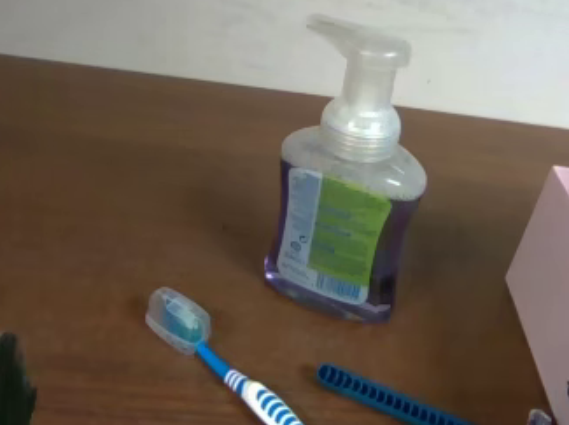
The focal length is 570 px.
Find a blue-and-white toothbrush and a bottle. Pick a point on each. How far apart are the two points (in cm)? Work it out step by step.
Blue-and-white toothbrush: at (179, 324), depth ≈ 29.9 cm
Bottle: at (351, 175), depth ≈ 29.2 cm
Gap in the image plane ≈ 11.9 cm
Depth gap = 29.9 - 29.2 = 0.7 cm
Straight-line distance = sqrt(gap in the image plane^2 + depth gap^2) = sqrt(11.9^2 + 0.7^2) = 11.9 cm
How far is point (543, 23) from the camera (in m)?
0.588
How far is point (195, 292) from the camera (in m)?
0.343
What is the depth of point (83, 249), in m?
0.364
